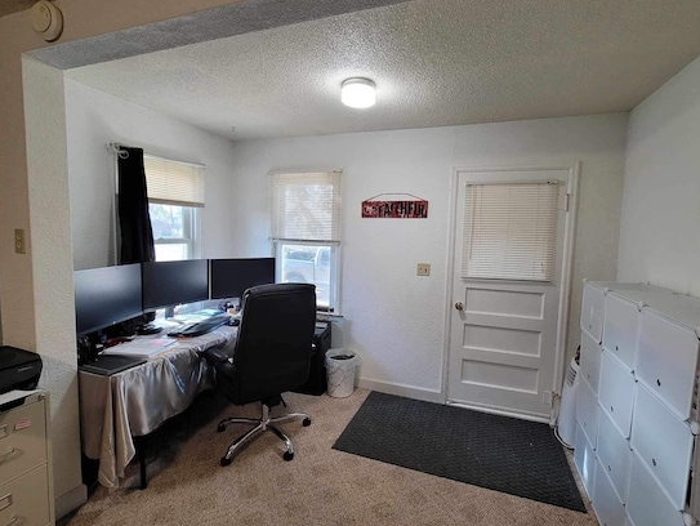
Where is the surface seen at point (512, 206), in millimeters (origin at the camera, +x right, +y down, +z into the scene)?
(1315, -453, 2629)

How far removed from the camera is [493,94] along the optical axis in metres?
2.11

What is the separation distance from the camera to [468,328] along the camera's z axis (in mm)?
2842

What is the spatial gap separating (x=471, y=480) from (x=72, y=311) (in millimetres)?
2411

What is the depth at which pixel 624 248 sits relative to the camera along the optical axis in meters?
2.30

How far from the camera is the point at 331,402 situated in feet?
9.55

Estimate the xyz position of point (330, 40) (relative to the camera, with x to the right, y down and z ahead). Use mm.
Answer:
(-89, -1054, 1567)

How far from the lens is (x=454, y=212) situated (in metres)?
2.79

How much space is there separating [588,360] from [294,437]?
6.52 ft

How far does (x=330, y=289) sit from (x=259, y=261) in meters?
0.72

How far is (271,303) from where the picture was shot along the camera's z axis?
6.69ft

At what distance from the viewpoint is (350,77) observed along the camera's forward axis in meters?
1.95

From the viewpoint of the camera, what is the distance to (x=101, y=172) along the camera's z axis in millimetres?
2342

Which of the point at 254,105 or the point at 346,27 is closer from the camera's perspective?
the point at 346,27

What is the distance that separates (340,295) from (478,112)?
1.95 metres

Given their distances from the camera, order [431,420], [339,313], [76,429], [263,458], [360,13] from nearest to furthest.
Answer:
[360,13] < [76,429] < [263,458] < [431,420] < [339,313]

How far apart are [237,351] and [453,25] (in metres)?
2.00

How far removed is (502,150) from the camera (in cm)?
263

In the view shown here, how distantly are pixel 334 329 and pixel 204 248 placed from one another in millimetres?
1461

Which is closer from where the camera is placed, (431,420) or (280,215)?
(431,420)

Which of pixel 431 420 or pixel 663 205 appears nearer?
pixel 663 205

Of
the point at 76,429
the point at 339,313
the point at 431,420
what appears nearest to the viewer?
the point at 76,429

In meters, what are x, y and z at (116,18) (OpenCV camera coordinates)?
(-0.86, -0.91, 1.26)
